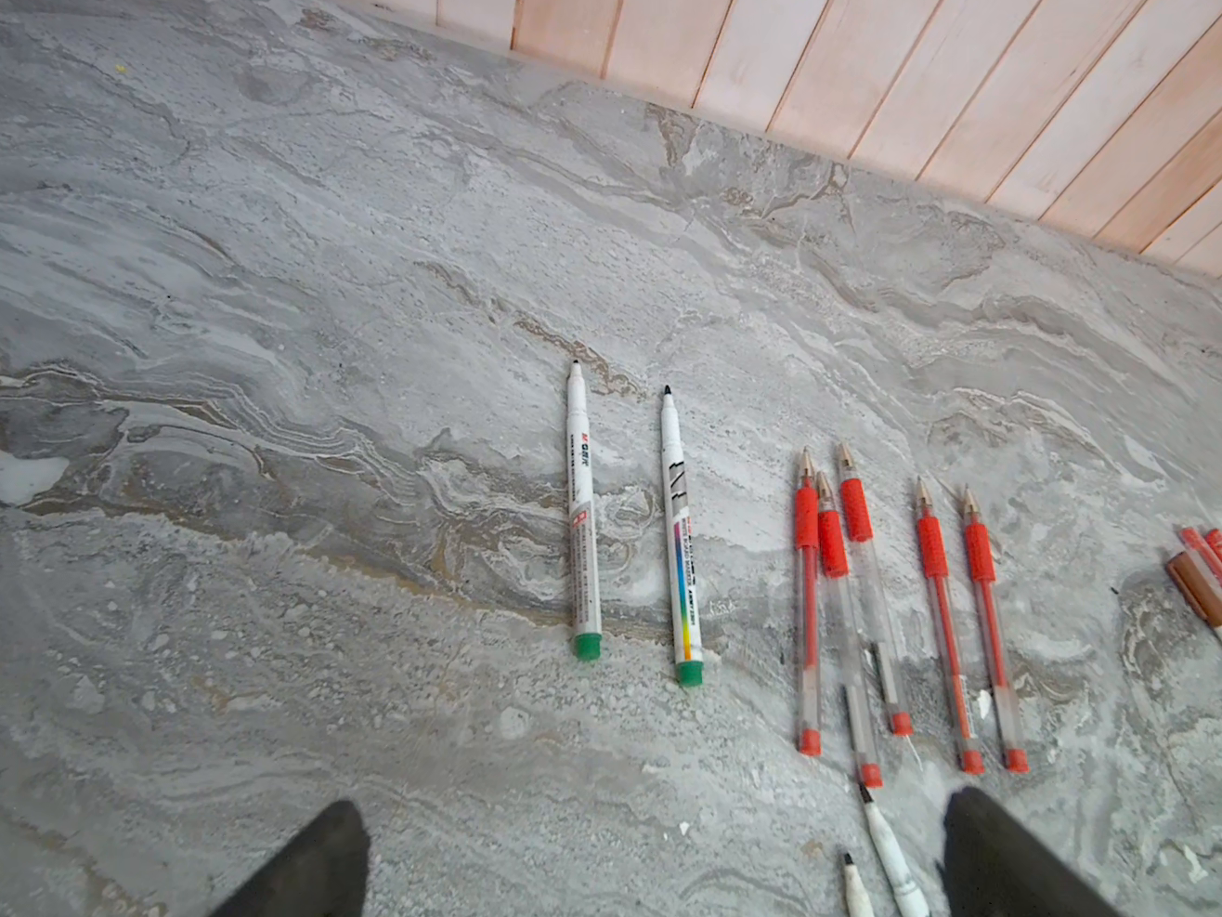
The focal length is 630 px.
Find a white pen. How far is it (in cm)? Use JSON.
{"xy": [682, 570], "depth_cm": 26.2}
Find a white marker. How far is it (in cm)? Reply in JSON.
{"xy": [916, 914], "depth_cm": 23.0}
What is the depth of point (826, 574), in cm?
29.4
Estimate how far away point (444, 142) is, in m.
0.346
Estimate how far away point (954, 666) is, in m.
0.288
